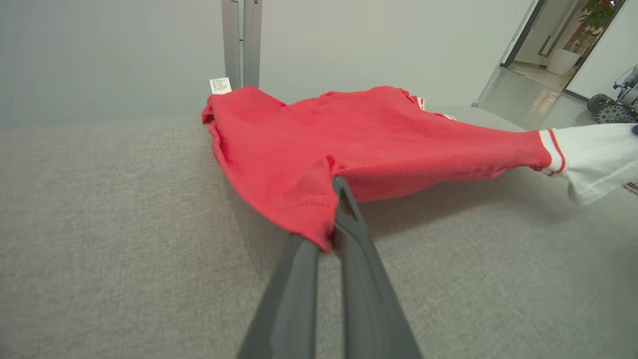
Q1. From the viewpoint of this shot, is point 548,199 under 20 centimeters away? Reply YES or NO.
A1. NO

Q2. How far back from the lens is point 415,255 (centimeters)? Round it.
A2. roughly 18 centimeters

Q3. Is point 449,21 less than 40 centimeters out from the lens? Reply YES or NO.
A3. NO

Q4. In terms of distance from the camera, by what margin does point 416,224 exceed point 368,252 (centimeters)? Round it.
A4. roughly 14 centimeters

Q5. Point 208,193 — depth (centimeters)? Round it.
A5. roughly 19 centimeters

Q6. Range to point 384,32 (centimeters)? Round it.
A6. roughly 64 centimeters

